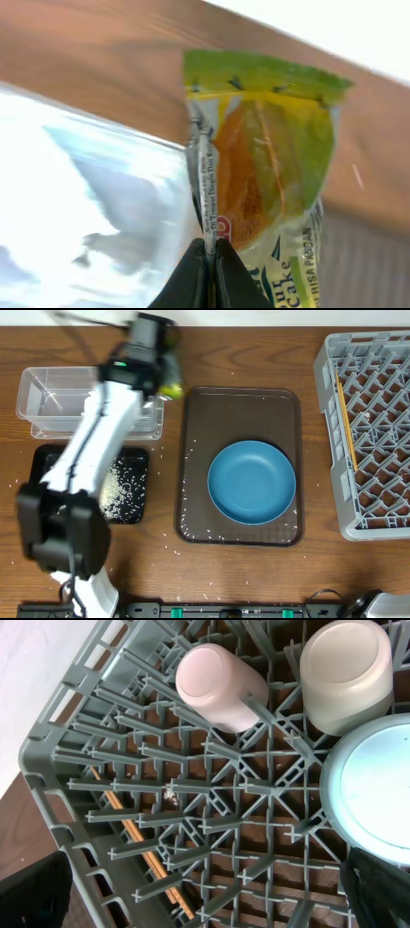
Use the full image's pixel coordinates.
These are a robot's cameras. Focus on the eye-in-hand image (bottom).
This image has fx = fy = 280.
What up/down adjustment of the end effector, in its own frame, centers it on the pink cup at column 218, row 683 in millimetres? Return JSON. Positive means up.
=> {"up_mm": 42}
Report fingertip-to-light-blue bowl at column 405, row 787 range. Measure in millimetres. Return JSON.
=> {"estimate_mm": 156}
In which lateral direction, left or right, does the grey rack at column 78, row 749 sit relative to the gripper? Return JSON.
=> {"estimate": "left"}
